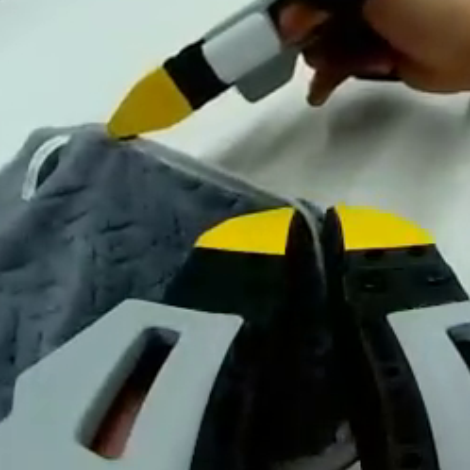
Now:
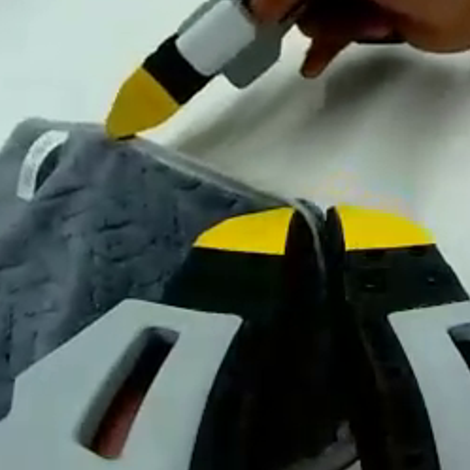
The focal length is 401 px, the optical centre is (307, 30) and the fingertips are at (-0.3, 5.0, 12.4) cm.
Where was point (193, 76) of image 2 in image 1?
[212, 81]
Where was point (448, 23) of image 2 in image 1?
[445, 66]
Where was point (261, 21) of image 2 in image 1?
[285, 39]
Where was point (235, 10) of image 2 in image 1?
[265, 23]
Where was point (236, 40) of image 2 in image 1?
[262, 52]
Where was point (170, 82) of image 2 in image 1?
[188, 85]
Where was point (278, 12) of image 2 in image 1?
[300, 33]
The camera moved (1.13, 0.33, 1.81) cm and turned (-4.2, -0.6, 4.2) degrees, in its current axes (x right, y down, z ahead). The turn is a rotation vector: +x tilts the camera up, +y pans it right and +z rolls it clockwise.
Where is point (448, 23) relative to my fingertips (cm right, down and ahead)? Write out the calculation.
Match in image 1: (445, 66)
Lens distortion: small
Without the rotation = (445, 66) rotated by (4.2, 0.6, -4.2) degrees = (450, 26)
Disparity in y = 26 - 23 = 3 px, too small to triangulate
Depth by eye ≈ 18.0 cm
Right of the camera ≈ 6.6 cm
Down from the camera ≈ -0.3 cm
Offset = (right, down, depth) - fingertips = (6.6, -0.3, 18.0) - (-0.3, 5.0, 12.4) = (6.9, -5.3, 5.6) cm
If I closed now, would that point be between the fingertips? no
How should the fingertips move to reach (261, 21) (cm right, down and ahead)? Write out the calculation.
Match in image 1: (285, 39)
Lens distortion: small
Without the rotation = (285, 39) rotated by (4.2, 0.6, -4.2) degrees = (289, 11)
Disparity in x = 289 - 261 = 28 px
Pixels from centre = 289 - 307 = -18 px
Depth = (focal length * move right - pixels from centre * move ahead) / disparity = (401 * 1.13 - (-18) * 1.81) / 28 = (453.13 - (-32.58)) / 28 = 485.71 / 28 = 17.3 cm
Right of the camera = (x - centre x) * depth / focal length = (261 - 307) * 17.3 / 401 = -2.0 cm
Down from the camera = (y - centre y) * depth / focal length = (21 - 30) * 17.3 / 401 = -0.4 cm
Offset = (right, down, depth) - fingertips = (-2.0, -0.4, 17.3) - (-0.3, 5.0, 12.4) = (-1.7, -5.4, 4.9) cm
If I closed now, would that point be between the fingertips? no
